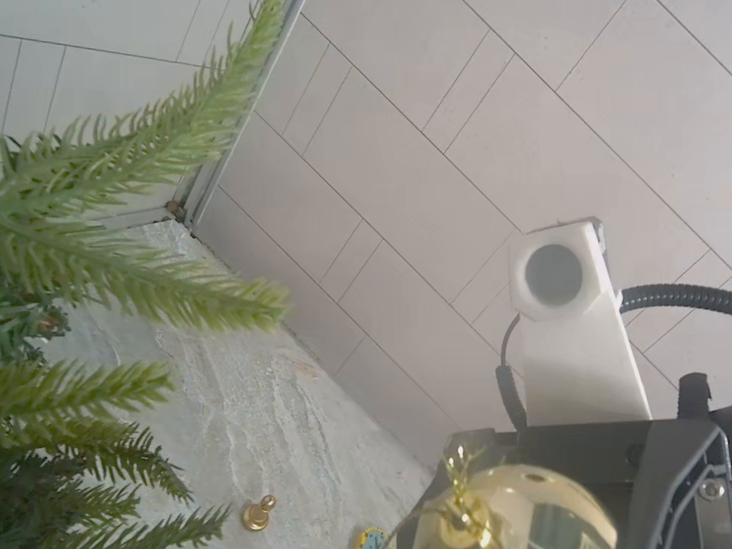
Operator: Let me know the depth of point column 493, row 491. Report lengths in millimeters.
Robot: 117 mm
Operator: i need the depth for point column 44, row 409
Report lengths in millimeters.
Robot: 134 mm
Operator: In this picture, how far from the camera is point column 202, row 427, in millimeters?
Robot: 531 mm
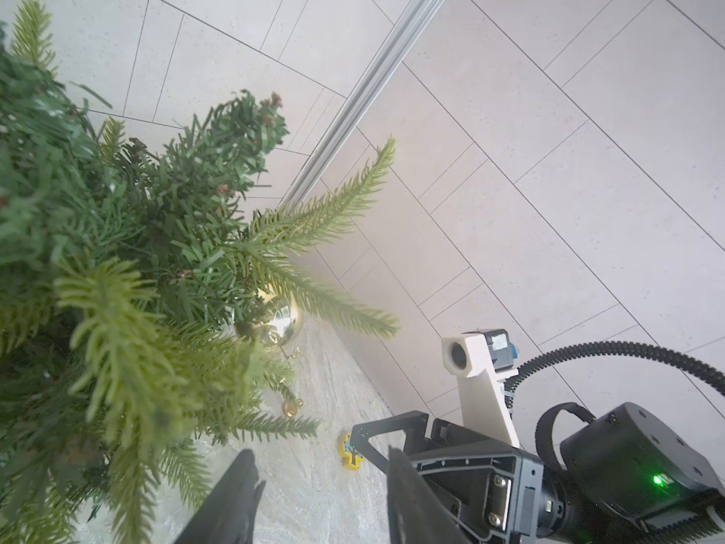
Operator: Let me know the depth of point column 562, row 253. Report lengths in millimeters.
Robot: 548 mm
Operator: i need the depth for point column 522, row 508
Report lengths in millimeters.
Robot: 195 mm
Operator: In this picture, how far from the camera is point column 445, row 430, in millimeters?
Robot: 252 mm
